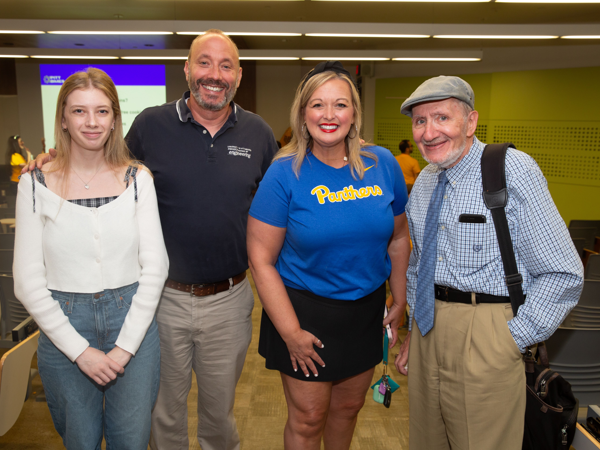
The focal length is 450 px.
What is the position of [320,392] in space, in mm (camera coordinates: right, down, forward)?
(78, 652, 1765)

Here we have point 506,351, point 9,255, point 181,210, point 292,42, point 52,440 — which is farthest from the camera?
point 292,42

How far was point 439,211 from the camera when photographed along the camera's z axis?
5.29 ft

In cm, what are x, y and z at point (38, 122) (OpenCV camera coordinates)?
(-700, -274, 1198)

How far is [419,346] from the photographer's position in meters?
1.72

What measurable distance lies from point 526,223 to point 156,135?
4.78 ft

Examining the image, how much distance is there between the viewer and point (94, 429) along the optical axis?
5.11 ft

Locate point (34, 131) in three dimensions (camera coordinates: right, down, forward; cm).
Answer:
(-707, -250, 1192)

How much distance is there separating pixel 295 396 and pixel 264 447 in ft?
3.42

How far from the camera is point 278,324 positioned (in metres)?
1.69

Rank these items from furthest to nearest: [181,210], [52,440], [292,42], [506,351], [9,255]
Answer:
[292,42] → [9,255] → [52,440] → [181,210] → [506,351]

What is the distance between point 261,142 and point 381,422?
1952 mm

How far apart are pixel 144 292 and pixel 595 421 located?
165 centimetres

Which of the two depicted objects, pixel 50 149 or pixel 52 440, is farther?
pixel 52 440

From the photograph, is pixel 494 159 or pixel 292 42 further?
pixel 292 42

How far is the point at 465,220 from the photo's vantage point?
1.52m

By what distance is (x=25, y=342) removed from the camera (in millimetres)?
2059

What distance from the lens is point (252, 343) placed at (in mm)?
4071

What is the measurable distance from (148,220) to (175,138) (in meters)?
0.48

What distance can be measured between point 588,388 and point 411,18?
832 cm

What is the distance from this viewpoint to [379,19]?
9.03m

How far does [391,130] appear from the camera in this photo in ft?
39.5

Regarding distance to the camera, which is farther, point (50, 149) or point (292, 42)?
point (292, 42)
